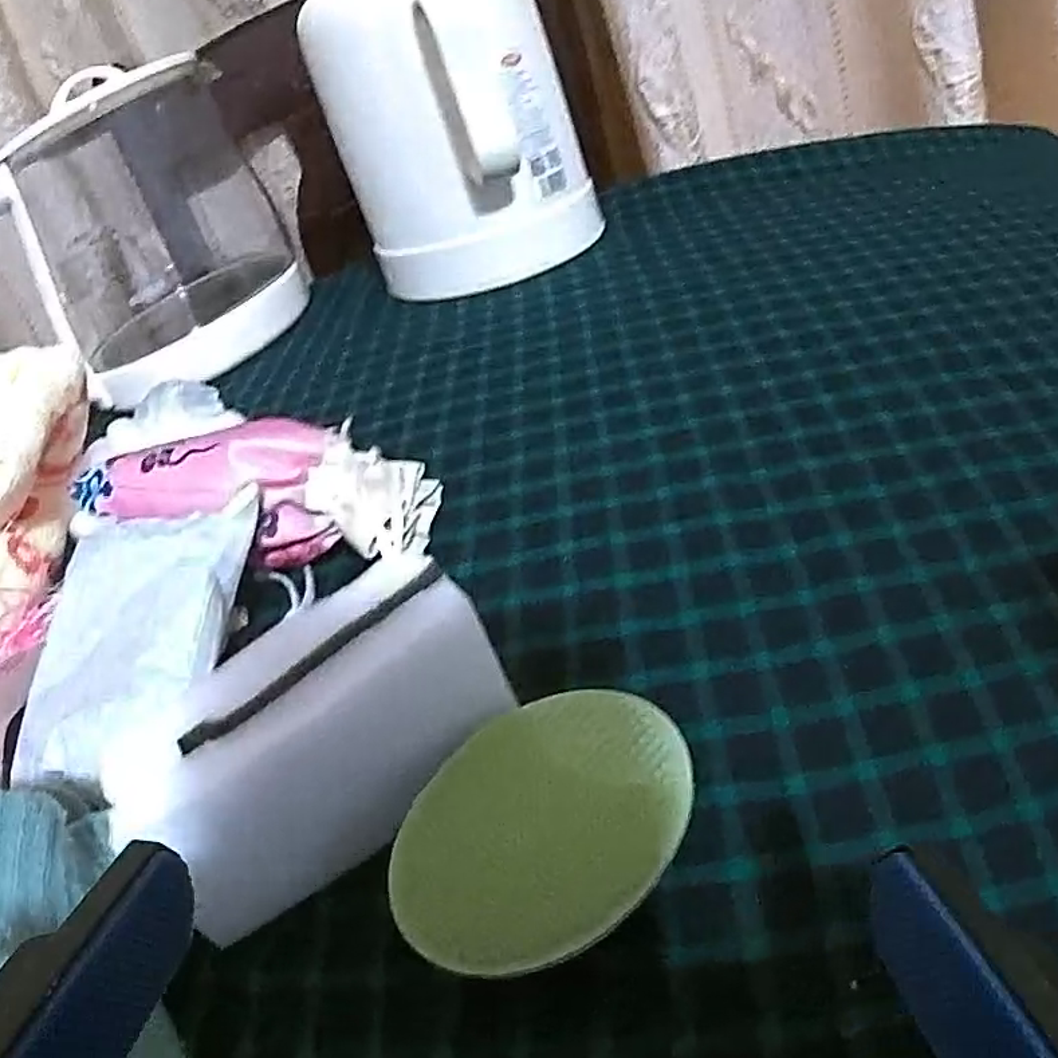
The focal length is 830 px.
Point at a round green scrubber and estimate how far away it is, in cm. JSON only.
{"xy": [546, 850], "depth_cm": 14.0}
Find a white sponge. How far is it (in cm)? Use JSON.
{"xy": [329, 748], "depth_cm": 15.2}
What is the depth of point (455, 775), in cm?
15.8
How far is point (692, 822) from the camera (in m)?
0.16
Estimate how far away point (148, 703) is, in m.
0.18
